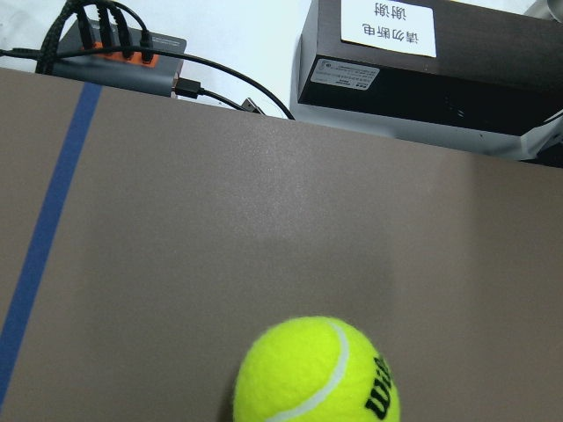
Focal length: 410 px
(1) Point to a black box.
Solution: [432, 61]
